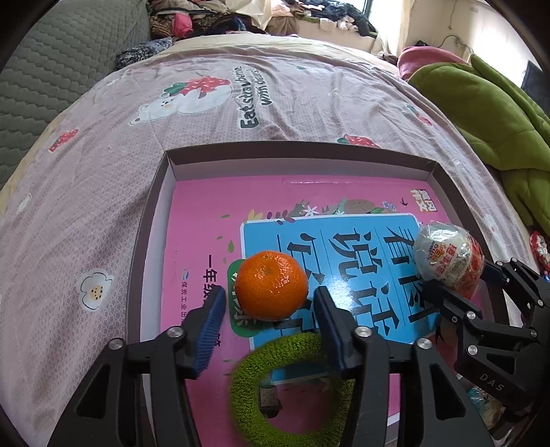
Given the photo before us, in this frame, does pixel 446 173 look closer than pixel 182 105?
Yes

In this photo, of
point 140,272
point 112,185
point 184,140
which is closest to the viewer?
point 140,272

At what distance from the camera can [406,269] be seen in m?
0.145

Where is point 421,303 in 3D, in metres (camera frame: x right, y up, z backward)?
(0.118, -0.054, -0.131)

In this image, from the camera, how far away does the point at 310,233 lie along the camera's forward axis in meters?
0.156

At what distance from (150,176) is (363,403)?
0.707ft

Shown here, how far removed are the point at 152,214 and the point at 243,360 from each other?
11.0 cm

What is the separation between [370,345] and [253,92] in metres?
0.336

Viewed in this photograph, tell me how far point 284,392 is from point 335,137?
0.260 metres

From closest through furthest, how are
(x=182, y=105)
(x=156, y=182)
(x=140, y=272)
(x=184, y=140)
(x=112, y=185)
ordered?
(x=140, y=272), (x=156, y=182), (x=112, y=185), (x=184, y=140), (x=182, y=105)

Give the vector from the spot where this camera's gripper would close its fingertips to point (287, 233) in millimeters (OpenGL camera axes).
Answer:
(12, 37, -24)

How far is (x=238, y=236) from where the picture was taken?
0.493 ft

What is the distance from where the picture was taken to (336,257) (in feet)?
0.482

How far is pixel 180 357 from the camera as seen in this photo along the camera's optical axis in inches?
2.55

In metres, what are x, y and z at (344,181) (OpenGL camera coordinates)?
(0.069, 0.052, -0.188)

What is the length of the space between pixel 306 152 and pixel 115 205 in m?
0.178

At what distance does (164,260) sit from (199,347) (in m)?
0.083

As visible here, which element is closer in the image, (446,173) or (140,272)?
(140,272)

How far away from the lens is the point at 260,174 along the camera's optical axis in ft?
0.593

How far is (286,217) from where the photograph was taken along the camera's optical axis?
16.1cm

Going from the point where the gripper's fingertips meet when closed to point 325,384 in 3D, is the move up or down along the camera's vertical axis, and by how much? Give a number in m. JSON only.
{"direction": "down", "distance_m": 0.055}

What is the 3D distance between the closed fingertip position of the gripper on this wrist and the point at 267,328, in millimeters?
24

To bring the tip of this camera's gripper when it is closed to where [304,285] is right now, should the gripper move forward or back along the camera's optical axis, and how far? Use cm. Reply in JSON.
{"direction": "back", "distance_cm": 2.0}

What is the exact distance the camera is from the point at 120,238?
0.447 feet

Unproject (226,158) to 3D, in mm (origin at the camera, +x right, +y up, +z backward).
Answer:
(-38, 65, -168)

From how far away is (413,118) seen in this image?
300 mm

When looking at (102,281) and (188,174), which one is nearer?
(102,281)
